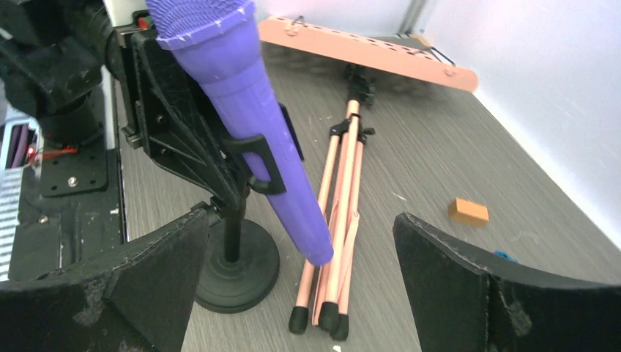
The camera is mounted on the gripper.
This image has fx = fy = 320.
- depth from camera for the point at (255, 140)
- 17.7 cm.
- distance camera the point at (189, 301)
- 12.5 cm.
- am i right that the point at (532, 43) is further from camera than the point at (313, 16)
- No.
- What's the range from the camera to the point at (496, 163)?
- 58.0 cm.
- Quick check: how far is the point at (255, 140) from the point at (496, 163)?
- 55.4 cm.
